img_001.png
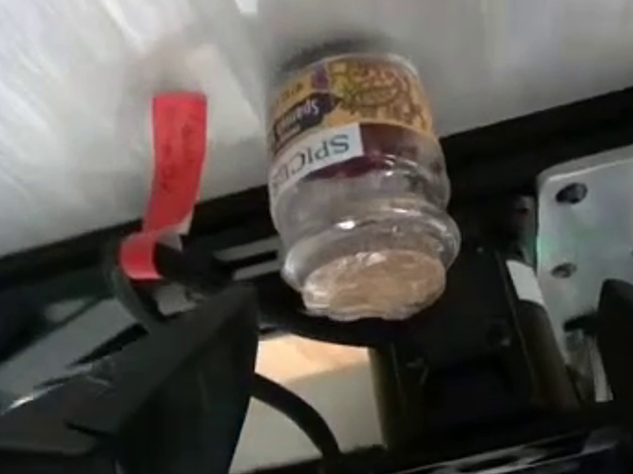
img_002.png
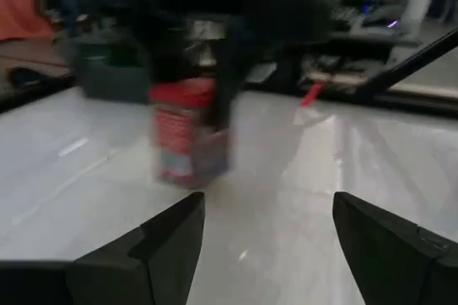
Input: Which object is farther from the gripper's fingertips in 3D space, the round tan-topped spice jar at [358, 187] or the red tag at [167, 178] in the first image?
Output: red tag
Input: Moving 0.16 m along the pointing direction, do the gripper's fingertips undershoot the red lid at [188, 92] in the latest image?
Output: nope
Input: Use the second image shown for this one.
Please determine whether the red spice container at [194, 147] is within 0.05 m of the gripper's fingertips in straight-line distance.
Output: nope
